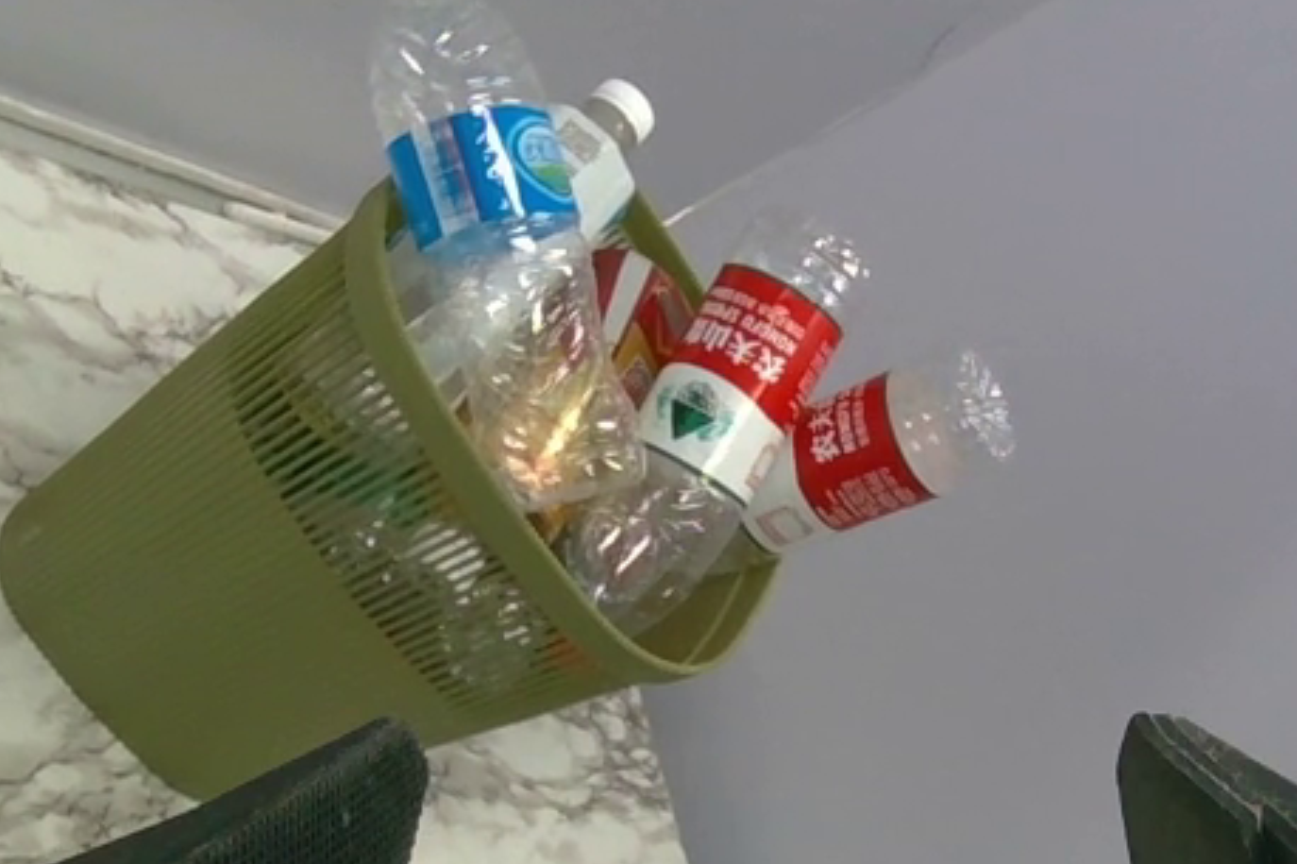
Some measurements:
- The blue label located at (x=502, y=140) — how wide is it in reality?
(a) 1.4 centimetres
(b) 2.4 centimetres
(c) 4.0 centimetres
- (c) 4.0 centimetres
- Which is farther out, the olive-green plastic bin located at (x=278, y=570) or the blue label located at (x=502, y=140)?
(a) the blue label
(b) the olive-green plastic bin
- (b) the olive-green plastic bin
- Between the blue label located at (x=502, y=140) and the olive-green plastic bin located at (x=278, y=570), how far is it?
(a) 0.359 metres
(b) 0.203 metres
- (b) 0.203 metres
